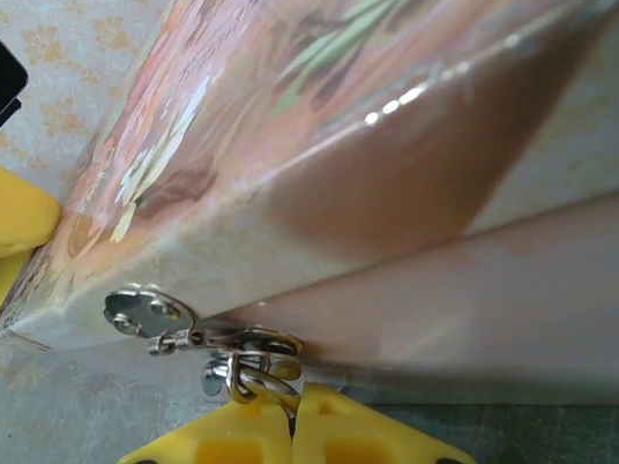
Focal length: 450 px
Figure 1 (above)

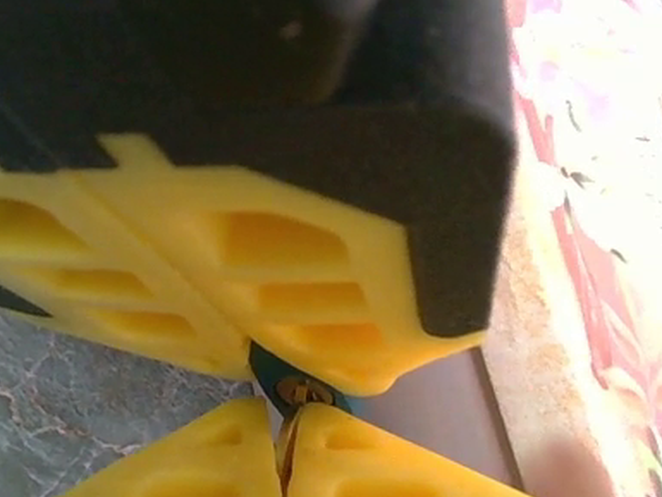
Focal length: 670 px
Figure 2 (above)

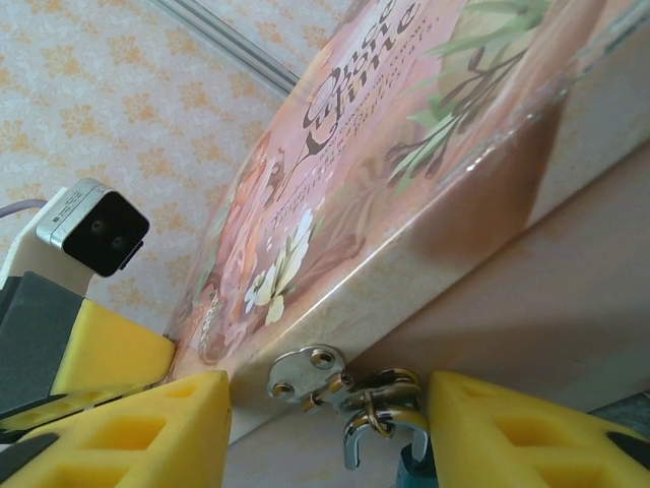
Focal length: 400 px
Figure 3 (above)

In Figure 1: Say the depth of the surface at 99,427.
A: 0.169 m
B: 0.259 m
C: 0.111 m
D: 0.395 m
B: 0.259 m

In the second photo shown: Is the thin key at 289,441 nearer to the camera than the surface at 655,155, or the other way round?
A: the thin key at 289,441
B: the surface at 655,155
A: the thin key at 289,441

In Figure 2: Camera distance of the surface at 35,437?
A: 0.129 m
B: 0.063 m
A: 0.129 m

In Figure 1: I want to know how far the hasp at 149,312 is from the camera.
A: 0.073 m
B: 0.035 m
A: 0.073 m

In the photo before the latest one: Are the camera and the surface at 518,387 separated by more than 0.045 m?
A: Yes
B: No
A: Yes

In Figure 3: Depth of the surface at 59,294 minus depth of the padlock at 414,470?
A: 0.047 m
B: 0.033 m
A: 0.047 m

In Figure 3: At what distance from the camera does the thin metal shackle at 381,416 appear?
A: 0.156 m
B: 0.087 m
B: 0.087 m

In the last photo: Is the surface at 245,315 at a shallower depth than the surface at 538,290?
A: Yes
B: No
B: No

